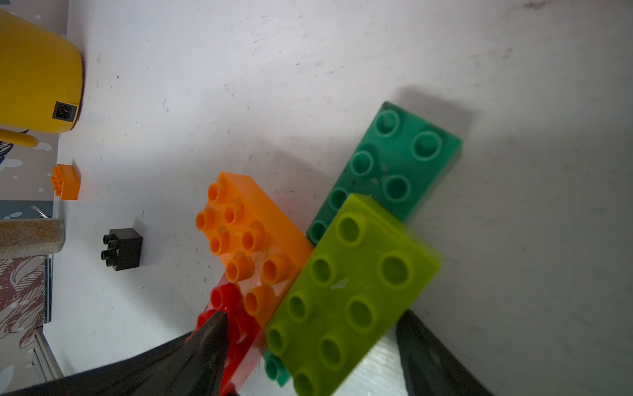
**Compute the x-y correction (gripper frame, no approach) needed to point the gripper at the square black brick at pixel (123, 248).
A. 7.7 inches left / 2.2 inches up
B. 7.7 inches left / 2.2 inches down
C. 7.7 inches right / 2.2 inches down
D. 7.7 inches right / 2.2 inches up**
B

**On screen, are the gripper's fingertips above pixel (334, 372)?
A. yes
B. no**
A

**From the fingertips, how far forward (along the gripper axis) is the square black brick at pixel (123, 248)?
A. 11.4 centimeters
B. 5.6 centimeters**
A

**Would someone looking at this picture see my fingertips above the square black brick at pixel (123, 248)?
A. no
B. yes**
A

